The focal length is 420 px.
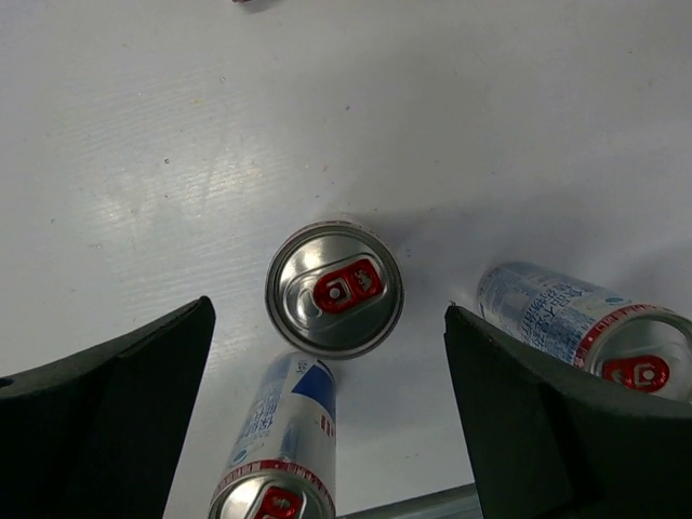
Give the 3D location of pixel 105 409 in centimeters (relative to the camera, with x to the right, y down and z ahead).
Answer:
(-4.8, 2.9, 8.4)

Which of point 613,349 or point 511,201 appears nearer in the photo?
point 613,349

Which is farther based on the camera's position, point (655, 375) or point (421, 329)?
point (421, 329)

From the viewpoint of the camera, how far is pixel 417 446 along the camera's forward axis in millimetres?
308

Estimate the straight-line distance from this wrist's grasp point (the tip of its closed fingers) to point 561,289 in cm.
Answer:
12.7

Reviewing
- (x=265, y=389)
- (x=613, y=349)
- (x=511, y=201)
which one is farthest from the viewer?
(x=511, y=201)

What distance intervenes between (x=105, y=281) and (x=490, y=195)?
26.7 centimetres

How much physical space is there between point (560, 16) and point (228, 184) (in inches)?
9.37

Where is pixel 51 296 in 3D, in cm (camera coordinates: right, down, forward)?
(-20.2, 2.4, 28.8)

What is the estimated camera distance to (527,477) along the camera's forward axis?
8.2cm

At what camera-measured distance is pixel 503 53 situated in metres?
0.269

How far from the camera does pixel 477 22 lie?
0.871ft

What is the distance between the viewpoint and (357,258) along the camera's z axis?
0.504 feet

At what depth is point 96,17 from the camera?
0.863 feet

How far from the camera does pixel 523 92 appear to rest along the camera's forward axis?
0.272m

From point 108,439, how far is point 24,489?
0.063 ft

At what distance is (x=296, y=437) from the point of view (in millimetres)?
191

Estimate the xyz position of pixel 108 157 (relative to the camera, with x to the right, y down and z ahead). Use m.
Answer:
(-0.155, -0.069, 0.275)

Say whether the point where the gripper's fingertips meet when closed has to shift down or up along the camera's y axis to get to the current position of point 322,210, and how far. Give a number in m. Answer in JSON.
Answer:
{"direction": "up", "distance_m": 0.052}

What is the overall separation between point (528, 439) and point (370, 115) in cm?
23.2

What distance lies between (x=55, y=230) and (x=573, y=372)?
31.3cm

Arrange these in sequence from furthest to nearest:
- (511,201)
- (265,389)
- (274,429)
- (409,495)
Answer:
(409,495) → (511,201) → (265,389) → (274,429)

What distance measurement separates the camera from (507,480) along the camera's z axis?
0.302ft

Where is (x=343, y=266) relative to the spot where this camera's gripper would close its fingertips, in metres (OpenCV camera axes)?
(0.005, -0.016, 0.004)

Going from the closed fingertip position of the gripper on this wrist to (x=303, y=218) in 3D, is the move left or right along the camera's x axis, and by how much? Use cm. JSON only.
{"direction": "left", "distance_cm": 2.1}

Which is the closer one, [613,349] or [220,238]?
[613,349]

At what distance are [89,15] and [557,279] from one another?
0.322m
